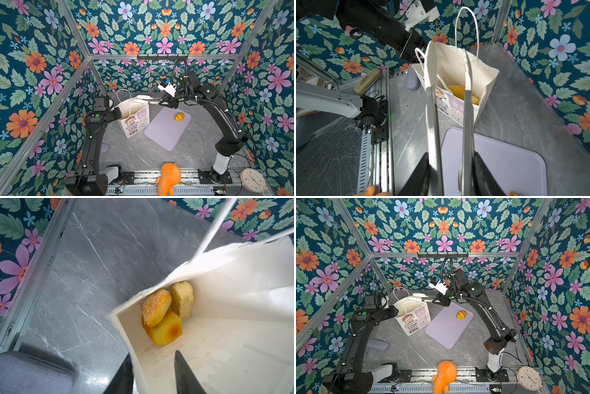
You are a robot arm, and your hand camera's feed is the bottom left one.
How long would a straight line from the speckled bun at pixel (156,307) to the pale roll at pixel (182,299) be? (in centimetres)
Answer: 7 cm
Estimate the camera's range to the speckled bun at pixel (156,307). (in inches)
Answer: 10 in
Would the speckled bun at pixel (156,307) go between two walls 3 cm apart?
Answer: no
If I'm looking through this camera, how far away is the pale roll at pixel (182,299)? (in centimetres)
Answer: 28 cm
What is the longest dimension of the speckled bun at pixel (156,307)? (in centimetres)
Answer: 8 cm
